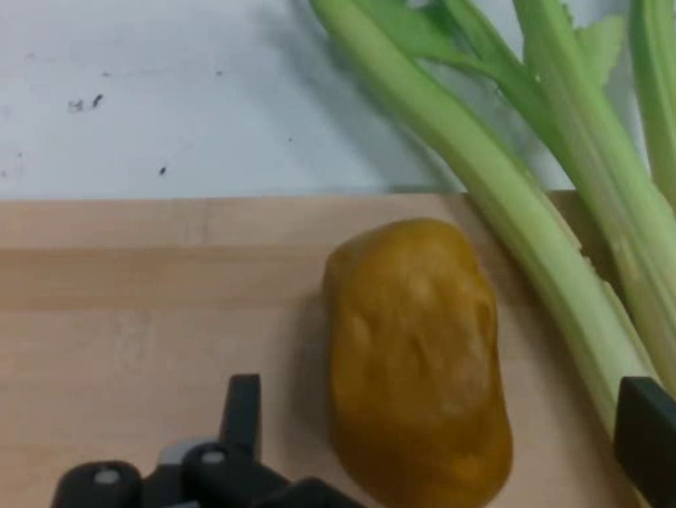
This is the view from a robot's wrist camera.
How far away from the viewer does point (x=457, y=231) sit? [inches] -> 9.7 inches, roughly.
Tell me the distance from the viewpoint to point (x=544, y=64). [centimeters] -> It's roughly 28.5 centimeters from the lens.
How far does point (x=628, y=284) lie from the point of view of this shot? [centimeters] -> The depth is 26.0 centimeters.
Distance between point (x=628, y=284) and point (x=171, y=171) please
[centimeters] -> Just about 17.6 centimeters.
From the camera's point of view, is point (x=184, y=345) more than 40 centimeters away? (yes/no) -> no
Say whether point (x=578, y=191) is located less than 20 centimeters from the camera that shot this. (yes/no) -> no
